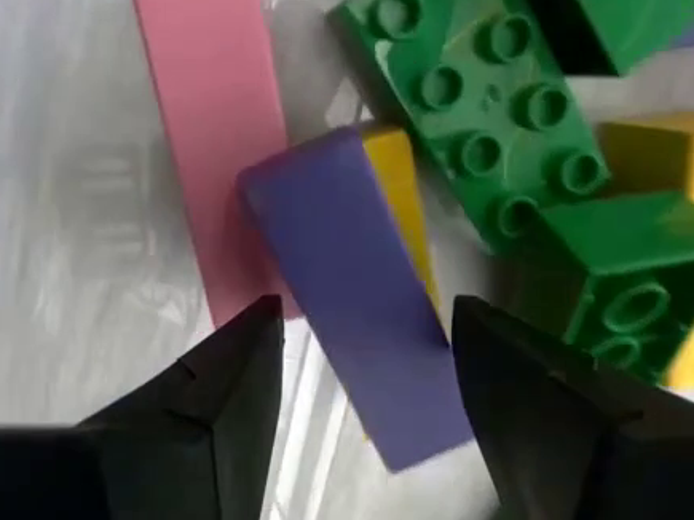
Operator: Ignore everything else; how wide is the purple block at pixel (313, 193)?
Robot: 23 millimeters
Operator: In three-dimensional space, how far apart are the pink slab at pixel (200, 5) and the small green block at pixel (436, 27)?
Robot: 46 millimeters
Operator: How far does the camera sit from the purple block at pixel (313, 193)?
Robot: 98 millimeters
